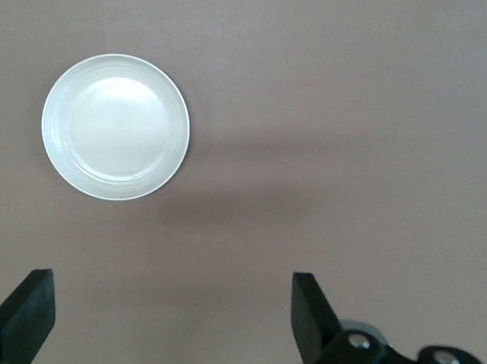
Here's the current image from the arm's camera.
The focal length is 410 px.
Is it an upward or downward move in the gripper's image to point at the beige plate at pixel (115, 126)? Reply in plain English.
I'd say up.
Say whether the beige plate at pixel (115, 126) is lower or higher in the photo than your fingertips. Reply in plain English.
In the photo, the beige plate at pixel (115, 126) appears higher than the fingertips.
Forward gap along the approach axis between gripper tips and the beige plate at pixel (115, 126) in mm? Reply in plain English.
Around 404 millimeters to go.
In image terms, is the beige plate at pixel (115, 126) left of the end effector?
yep
